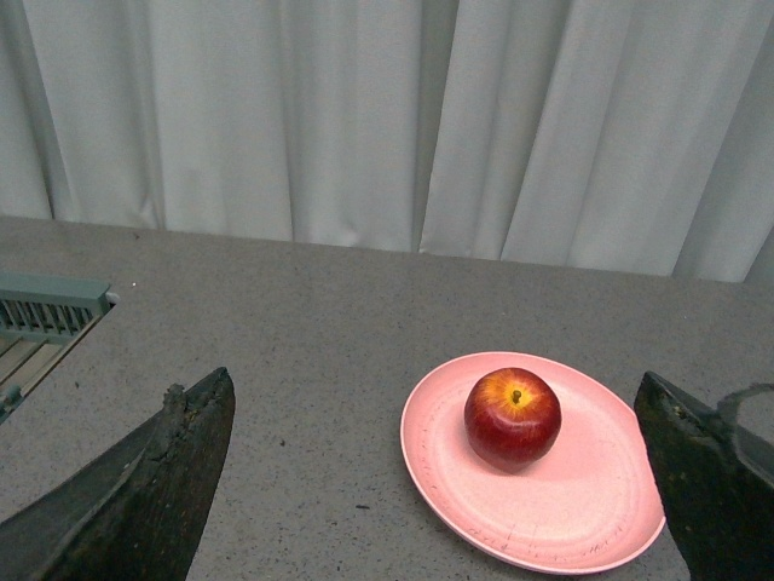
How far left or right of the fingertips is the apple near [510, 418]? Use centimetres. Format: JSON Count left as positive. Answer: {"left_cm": -8.9}
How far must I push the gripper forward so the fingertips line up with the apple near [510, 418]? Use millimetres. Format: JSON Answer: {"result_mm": 206}
